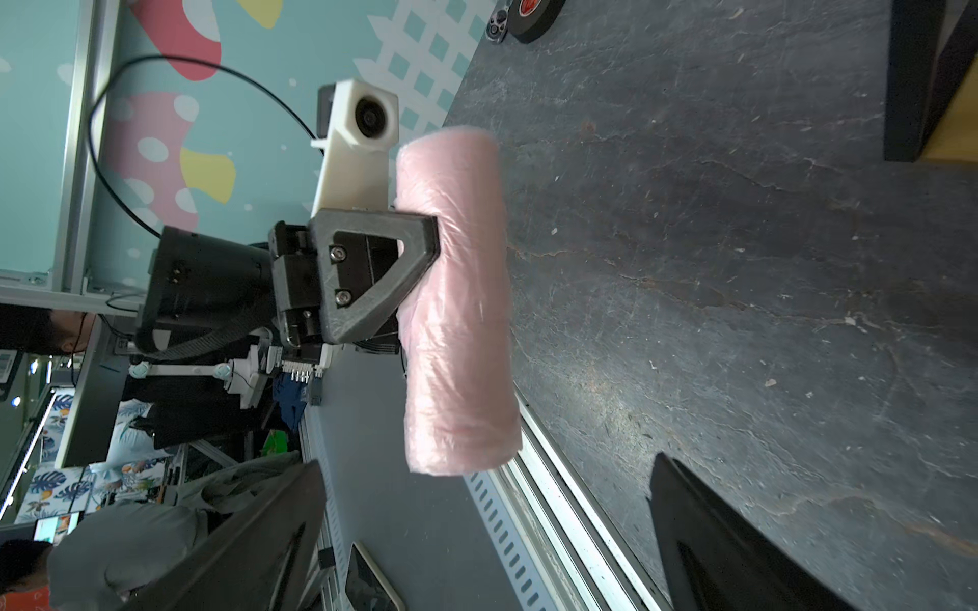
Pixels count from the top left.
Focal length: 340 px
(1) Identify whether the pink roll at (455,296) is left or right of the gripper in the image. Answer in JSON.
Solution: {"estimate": "left"}
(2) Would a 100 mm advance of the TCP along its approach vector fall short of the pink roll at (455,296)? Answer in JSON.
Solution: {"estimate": false}
